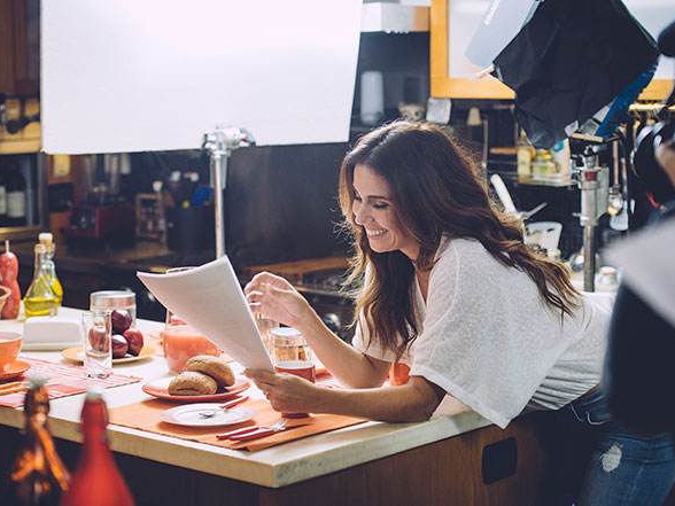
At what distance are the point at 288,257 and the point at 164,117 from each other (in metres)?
2.08

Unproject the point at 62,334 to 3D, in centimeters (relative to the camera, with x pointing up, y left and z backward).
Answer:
(-22, 75, -268)

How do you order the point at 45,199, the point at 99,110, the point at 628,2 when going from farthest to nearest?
1. the point at 45,199
2. the point at 628,2
3. the point at 99,110

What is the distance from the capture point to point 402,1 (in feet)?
14.3

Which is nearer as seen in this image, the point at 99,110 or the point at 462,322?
the point at 462,322

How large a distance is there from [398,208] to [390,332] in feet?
1.16

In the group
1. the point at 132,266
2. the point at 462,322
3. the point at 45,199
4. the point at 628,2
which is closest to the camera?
the point at 462,322

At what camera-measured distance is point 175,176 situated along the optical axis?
17.6 feet

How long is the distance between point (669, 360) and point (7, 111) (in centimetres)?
476

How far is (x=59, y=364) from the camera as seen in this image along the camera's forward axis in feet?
8.23

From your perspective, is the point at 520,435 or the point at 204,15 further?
the point at 204,15

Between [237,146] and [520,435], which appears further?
[237,146]

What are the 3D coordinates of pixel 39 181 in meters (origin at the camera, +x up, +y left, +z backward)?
(0.40, 1.67, -5.52)

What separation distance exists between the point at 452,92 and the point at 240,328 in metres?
2.29

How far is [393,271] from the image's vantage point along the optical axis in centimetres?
233

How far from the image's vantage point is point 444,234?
207cm

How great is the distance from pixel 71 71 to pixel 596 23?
1.40 m

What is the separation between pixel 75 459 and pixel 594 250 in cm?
167

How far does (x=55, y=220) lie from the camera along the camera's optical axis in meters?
5.71

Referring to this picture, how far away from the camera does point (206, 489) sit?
194 cm

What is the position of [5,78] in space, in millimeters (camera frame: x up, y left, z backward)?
(954, 1816, -5390)

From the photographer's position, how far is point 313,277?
419cm

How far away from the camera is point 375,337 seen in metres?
2.32
